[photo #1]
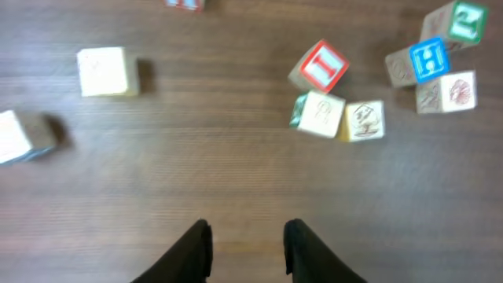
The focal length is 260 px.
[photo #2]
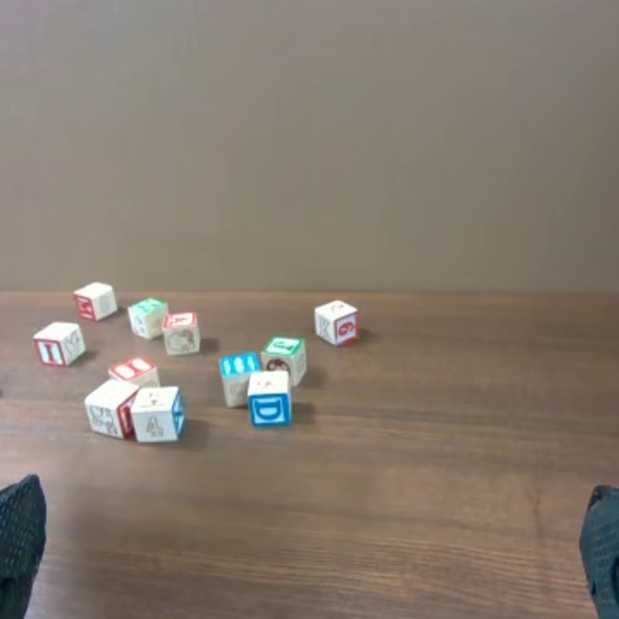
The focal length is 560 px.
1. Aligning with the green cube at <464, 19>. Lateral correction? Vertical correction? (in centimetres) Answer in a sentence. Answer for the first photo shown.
Correction is 16.9 centimetres right and 7.2 centimetres up.
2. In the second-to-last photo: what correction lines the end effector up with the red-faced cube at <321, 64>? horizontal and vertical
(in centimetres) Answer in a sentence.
The offset is 5.3 centimetres right and 4.0 centimetres up.
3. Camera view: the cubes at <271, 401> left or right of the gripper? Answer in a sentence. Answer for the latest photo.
I'm going with left.
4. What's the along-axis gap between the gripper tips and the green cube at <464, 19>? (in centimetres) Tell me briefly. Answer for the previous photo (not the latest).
About 15.4 centimetres along the axis.
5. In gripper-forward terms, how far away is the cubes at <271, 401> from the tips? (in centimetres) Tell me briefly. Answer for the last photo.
27.1 centimetres along the approach axis.
